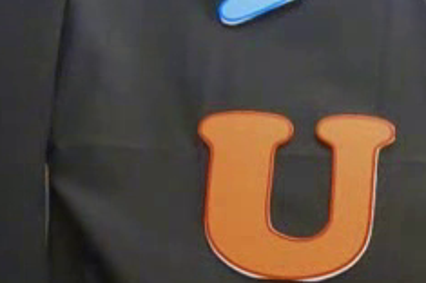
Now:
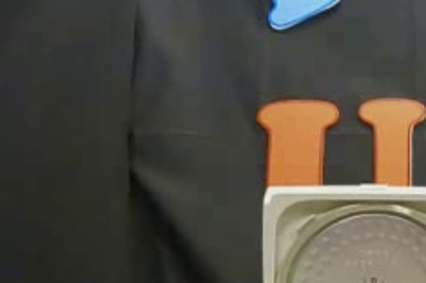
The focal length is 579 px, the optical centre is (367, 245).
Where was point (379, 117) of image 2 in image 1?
[341, 136]
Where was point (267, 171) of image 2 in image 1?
[206, 194]
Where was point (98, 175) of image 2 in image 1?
[14, 193]
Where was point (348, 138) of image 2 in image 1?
[303, 160]
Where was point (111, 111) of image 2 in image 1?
[32, 118]
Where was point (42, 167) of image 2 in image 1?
out of view
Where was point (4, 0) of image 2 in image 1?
out of view
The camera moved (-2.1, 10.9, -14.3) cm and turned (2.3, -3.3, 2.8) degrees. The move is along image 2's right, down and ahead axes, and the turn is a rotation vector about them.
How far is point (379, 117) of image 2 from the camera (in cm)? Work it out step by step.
In image 1: (341, 136)
Lens distortion: too large to triangulate
Depth ~ 101.5 cm
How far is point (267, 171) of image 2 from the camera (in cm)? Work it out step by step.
In image 1: (206, 194)
Lens distortion: too large to triangulate
Depth ~ 102.6 cm
